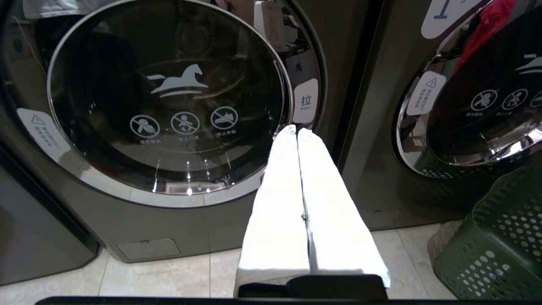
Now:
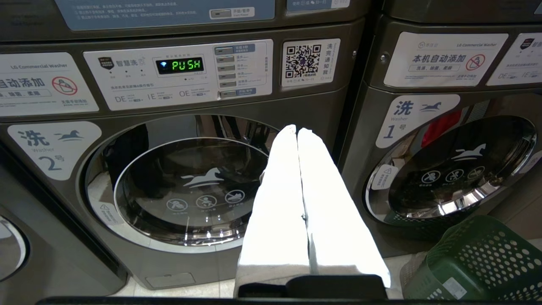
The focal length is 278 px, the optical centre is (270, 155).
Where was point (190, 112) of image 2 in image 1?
out of view
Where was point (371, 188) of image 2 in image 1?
[407, 112]
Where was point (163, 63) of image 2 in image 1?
out of view
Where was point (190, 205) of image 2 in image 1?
[163, 127]
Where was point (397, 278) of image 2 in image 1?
[424, 251]
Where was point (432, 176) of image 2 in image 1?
[486, 98]
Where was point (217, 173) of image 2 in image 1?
[197, 75]
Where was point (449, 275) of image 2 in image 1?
[486, 247]
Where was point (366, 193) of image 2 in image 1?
[398, 121]
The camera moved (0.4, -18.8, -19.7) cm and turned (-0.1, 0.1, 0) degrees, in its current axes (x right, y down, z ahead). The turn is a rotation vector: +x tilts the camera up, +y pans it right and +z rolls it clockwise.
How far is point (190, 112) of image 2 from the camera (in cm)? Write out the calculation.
Same point in image 1: out of view, so can't triangulate
Depth by eye ≈ 51.3 cm
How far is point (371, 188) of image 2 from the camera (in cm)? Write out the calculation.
Same point in image 1: (407, 112)
Lens distortion: small
Corrected for the turn = (407, 112) rotated by (0.1, -0.1, 0) degrees = (406, 112)
Parallax in y = 112 − 188 = -76 px
Pixels from centre = 112 − 155 = -43 px
Depth = (focal length × move down − pixels from centre × move ahead) / parallax = (278 × (-18.8) − (-43) × (-19.7)) / (-76) = (-5226.4 − 847.1) / (-76) = -6073.5 / (-76) = 79.9 cm
